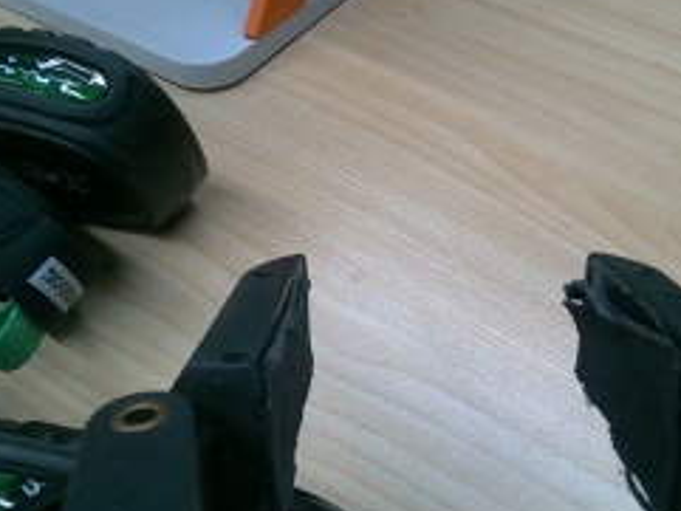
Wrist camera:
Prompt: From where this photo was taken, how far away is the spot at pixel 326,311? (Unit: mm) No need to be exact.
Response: Roughly 211 mm.

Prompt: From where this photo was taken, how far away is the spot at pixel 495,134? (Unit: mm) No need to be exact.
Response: Roughly 262 mm.

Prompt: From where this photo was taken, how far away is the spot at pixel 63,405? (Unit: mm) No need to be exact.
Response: Roughly 195 mm.

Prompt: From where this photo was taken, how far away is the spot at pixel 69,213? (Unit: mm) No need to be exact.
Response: Roughly 226 mm.

